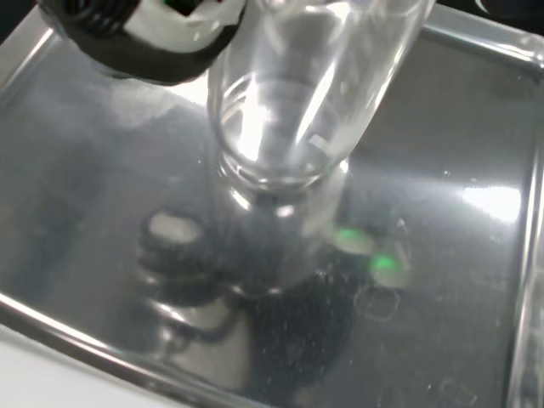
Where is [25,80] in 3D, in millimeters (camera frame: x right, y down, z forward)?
(-83, -42, 176)

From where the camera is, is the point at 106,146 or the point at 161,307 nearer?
the point at 161,307

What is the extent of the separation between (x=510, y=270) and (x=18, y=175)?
0.153m

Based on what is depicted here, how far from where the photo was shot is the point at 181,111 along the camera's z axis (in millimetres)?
176

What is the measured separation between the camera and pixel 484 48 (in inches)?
7.91

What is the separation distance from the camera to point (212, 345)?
0.141 metres

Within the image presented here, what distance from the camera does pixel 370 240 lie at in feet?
0.524

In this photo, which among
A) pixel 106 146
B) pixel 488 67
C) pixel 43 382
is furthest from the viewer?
pixel 488 67

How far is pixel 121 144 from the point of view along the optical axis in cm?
16.8

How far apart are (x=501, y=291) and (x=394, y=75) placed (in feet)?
0.276

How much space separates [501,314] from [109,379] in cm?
11.2

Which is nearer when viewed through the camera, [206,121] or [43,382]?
[43,382]

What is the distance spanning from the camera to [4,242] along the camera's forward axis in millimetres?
150

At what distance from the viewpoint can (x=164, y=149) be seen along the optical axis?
6.64 inches

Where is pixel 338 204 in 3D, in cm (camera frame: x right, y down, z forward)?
(2.0, 0.0, 16.5)

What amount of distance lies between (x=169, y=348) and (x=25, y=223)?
0.057 metres

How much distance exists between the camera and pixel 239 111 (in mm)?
172

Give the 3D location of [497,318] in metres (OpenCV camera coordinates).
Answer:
(0.065, 0.033, 0.152)

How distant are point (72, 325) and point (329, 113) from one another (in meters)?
0.101

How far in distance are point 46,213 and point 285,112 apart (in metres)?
0.080

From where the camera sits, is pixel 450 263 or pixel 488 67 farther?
pixel 488 67

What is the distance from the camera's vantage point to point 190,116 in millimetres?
175

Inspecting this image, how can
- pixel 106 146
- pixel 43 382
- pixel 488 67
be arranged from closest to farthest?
1. pixel 43 382
2. pixel 106 146
3. pixel 488 67
